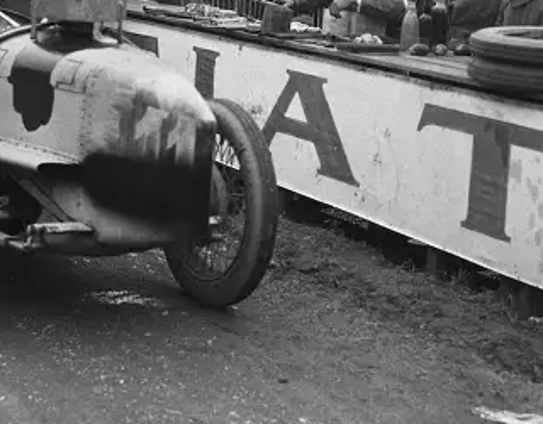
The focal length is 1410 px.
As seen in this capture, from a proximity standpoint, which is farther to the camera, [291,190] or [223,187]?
[291,190]

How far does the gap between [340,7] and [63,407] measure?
13.7ft

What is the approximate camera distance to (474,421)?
5.14 m

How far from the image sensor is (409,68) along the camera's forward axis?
7.18 meters

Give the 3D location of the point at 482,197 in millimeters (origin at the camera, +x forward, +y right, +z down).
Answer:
(6607, 980, -68)

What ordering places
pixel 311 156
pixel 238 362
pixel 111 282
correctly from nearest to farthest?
pixel 238 362
pixel 111 282
pixel 311 156

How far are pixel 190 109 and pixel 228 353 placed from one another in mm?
1003

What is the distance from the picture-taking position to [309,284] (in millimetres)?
6925

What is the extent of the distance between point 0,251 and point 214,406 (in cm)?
248

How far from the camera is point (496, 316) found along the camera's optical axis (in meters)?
6.44

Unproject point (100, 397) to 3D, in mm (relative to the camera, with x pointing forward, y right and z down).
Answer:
(5161, -623, 678)

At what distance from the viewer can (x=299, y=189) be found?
8108mm

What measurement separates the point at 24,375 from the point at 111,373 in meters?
0.33

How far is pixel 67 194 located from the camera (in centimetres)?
592

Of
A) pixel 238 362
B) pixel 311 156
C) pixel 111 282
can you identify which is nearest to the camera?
pixel 238 362

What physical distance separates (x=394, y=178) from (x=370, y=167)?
0.23 m

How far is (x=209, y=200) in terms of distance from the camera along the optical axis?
584 centimetres

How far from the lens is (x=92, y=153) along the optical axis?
19.0ft

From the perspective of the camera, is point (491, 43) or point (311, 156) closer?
point (491, 43)

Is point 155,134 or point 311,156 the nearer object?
point 155,134

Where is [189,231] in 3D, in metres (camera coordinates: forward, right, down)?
(5.84, -0.34, 0.08)

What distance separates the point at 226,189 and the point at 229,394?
47.5 inches

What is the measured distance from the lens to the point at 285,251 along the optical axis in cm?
754
